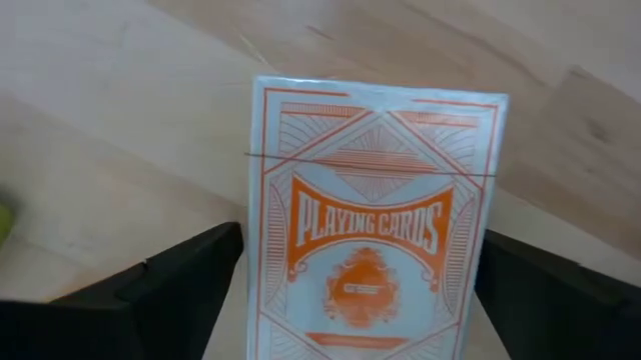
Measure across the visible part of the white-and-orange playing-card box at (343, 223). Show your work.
True size ~ 6.2 cm
Endpoints: (249, 217), (483, 233)
Size in pixels = sqrt((483 - 249)**2 + (233 - 217)**2) = 235 px
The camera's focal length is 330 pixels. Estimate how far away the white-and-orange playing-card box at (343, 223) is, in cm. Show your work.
Distance = focal length * true size / size in pixels = 330 * 6.2 / 235 = 8.7 cm
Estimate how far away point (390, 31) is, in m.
0.09
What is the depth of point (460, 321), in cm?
9.2
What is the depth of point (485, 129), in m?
0.08
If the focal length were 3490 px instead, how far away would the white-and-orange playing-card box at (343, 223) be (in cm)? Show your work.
Distance = focal length * true size / size in pixels = 3490 * 6.2 / 235 = 92.1 cm
